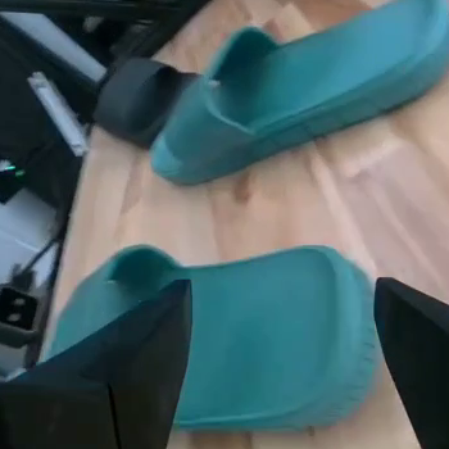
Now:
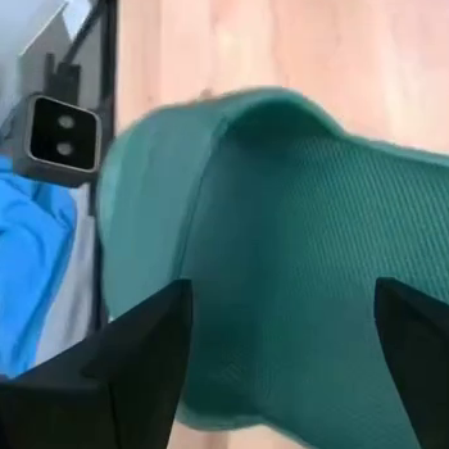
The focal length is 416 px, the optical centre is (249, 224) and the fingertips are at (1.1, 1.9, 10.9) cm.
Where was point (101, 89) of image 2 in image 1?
[47, 286]
